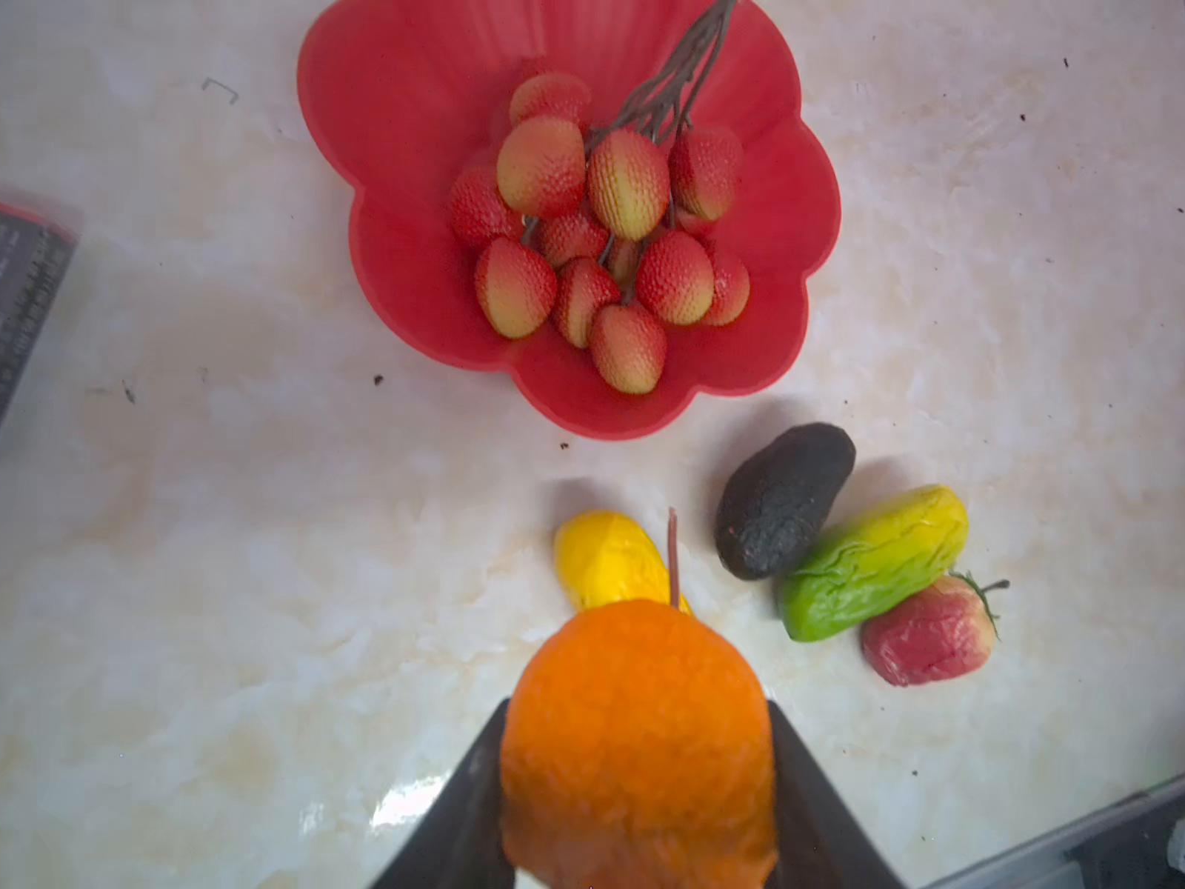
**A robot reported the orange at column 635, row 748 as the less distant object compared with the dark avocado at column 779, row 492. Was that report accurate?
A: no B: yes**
B

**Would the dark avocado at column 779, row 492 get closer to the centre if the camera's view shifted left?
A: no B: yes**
A

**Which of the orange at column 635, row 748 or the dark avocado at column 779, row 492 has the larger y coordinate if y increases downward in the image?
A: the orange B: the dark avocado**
A

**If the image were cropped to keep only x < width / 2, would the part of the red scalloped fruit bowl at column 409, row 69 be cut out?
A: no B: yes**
A

